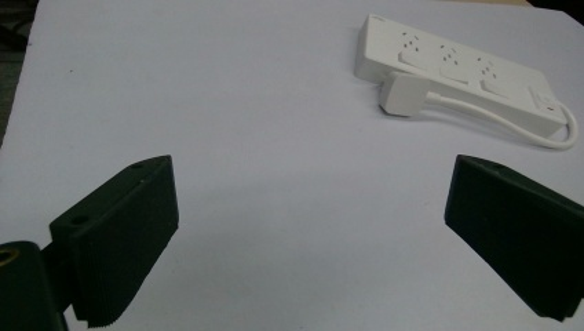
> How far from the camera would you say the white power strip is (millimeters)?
About 301 millimeters
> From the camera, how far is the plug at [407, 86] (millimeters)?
About 259 millimeters
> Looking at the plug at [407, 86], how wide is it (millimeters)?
About 40 millimeters
